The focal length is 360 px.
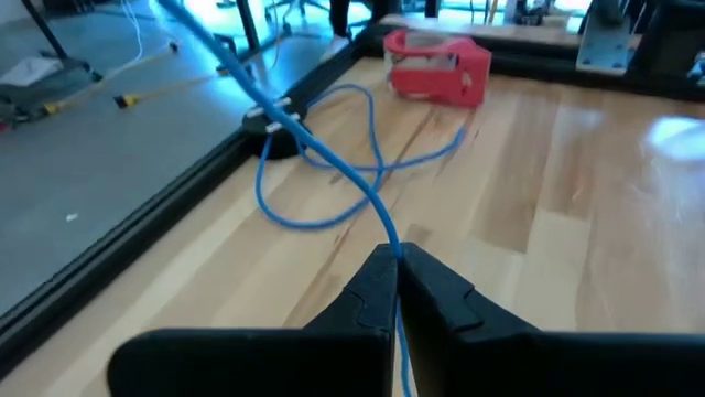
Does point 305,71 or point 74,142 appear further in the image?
point 305,71

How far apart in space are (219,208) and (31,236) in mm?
1819

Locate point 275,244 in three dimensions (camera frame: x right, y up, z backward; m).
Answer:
(-0.064, -0.034, -0.289)

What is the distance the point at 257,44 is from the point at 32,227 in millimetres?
2077

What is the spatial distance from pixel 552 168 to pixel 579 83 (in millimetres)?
171

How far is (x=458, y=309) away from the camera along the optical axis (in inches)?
2.57

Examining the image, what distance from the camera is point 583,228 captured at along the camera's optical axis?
0.906ft

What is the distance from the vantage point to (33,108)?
8.164ft

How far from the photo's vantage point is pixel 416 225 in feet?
0.96

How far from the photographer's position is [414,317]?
7.9 centimetres

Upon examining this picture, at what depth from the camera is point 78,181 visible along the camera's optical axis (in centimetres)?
185.5

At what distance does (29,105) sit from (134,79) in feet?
2.30

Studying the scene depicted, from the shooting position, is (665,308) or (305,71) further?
(305,71)

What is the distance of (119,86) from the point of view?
272.4 centimetres

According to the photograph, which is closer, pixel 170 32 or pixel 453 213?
pixel 453 213

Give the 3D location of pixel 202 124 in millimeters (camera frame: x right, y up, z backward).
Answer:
(-959, 488, -2218)

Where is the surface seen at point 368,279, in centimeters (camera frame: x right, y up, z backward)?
(0.3, -1.7, -7.9)

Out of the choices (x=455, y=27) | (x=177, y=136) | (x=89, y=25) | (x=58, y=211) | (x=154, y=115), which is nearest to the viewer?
(x=455, y=27)

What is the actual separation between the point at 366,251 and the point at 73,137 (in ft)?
8.74

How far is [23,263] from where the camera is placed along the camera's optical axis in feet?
4.77

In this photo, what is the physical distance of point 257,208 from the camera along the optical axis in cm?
32.0

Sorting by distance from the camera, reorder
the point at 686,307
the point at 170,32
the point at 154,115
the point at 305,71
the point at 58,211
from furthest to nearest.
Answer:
the point at 170,32 → the point at 305,71 → the point at 154,115 → the point at 58,211 → the point at 686,307

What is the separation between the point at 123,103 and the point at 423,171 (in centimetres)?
280.7
